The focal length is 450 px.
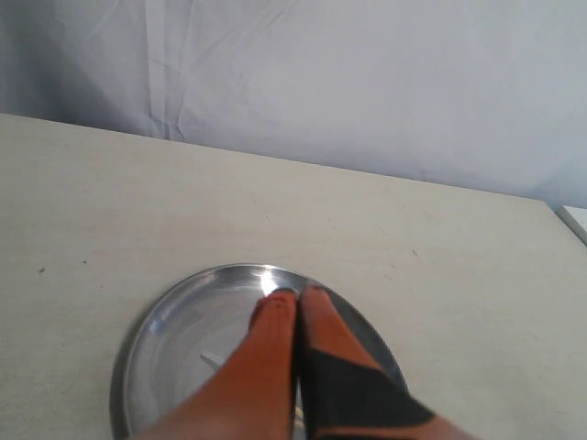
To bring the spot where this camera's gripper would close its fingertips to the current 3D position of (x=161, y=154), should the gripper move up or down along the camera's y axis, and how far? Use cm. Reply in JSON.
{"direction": "up", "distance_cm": 9.1}

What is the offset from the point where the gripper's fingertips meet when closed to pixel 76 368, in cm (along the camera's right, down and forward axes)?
(-17.0, 10.0, 23.6)

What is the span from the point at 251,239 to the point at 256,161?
0.166 meters

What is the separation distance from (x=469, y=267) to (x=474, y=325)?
0.392ft

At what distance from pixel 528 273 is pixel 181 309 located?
0.569m

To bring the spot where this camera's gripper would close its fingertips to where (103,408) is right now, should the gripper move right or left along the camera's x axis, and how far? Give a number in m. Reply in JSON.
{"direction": "left", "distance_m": 0.143}

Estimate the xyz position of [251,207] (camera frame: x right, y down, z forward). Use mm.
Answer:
(-52, 10, 585)

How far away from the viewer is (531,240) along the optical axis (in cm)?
82.0

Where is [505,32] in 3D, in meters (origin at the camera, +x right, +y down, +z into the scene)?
(0.314, -0.246, 0.670)

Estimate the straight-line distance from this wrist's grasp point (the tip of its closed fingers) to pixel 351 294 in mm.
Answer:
428

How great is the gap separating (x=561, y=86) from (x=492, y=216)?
24.5cm

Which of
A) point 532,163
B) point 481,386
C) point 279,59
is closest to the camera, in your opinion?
point 481,386

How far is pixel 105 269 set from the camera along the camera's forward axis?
0.431 meters

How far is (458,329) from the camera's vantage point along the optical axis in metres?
0.561

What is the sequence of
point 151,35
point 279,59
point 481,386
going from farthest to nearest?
point 279,59 > point 151,35 > point 481,386

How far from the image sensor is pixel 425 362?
19.59 inches

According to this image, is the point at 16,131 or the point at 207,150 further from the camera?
the point at 207,150

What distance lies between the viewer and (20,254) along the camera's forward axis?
40.9 centimetres

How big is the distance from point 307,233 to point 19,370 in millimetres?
345

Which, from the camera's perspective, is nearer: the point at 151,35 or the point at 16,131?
the point at 16,131

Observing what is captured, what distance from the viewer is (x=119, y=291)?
1.377 feet

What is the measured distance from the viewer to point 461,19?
2.110 feet

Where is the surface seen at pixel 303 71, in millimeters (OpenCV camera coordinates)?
(16, -184, 650)

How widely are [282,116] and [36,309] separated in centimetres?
43.4

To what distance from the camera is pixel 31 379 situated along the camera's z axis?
337 millimetres

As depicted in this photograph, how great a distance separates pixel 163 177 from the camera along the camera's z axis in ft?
1.844

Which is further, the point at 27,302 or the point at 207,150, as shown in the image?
the point at 207,150
